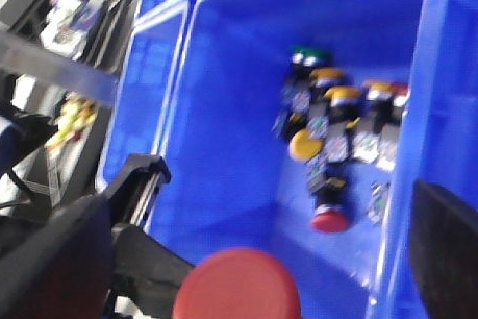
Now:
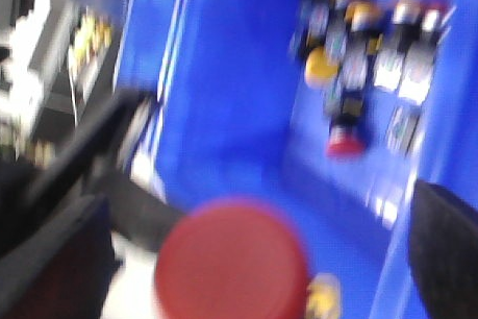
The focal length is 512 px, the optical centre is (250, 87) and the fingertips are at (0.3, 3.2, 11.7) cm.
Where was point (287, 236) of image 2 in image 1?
[283, 272]
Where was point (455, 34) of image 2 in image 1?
[414, 108]
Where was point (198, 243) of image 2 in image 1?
[209, 282]
